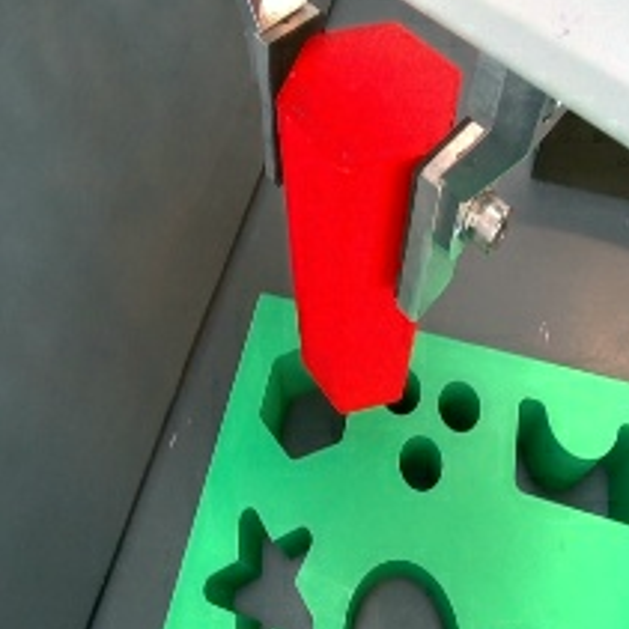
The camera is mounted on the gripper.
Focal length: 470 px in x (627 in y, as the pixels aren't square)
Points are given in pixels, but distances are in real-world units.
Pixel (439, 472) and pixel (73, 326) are 0.225 m apart.
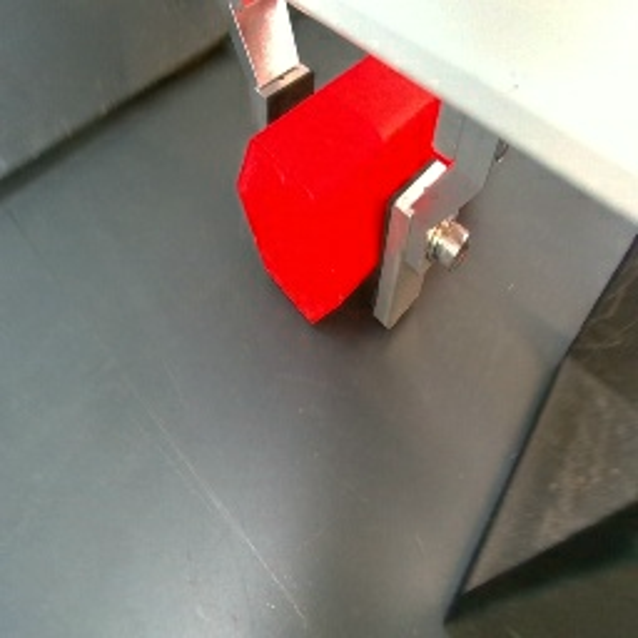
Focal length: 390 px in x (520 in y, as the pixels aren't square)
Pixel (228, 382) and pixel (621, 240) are 0.165 m apart.
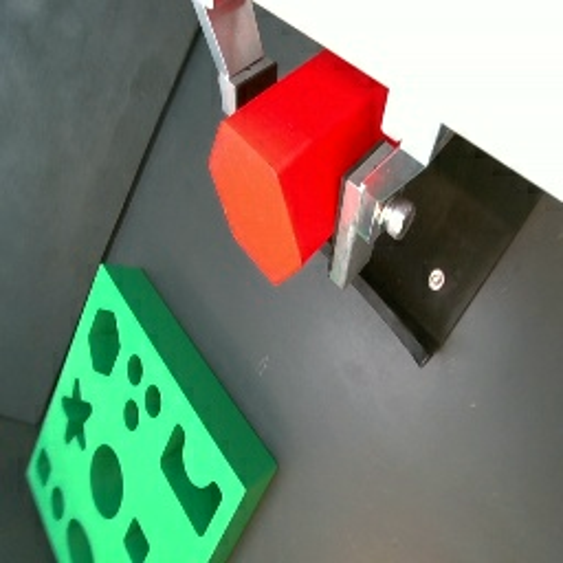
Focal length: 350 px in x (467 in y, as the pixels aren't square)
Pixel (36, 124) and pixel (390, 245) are 0.370 m apart.
